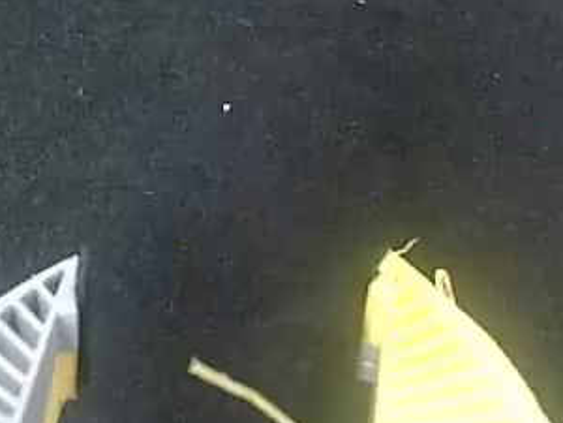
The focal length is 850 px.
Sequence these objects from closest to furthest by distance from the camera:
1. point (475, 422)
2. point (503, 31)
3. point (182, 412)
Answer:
1. point (475, 422)
2. point (182, 412)
3. point (503, 31)

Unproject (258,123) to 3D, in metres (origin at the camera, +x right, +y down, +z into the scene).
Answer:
(-0.006, -0.021, 0.207)

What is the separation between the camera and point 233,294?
0.629ft

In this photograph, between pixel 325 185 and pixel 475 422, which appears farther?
pixel 325 185

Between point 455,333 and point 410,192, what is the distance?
0.10 meters

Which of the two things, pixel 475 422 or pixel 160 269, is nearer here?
pixel 475 422

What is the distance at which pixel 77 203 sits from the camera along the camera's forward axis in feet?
0.62

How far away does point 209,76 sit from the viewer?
209 mm

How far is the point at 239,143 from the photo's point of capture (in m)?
0.20

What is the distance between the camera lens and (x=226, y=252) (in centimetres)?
19.5

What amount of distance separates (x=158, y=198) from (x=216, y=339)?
0.04 m

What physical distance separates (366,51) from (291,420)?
0.310 feet

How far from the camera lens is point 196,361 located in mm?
185

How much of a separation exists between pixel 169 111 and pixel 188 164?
0.01 metres

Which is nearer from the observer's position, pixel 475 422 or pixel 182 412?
pixel 475 422

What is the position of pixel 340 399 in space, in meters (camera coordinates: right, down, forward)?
(0.012, 0.040, 0.190)

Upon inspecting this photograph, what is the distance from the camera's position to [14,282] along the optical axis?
7.11 inches

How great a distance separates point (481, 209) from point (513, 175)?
0.01 metres

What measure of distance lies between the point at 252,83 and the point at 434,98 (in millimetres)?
47

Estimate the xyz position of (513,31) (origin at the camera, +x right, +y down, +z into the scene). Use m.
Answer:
(0.061, -0.048, 0.234)

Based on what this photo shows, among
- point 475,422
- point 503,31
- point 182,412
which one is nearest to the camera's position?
point 475,422

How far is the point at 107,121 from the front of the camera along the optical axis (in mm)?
198

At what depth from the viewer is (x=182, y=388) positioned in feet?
0.60
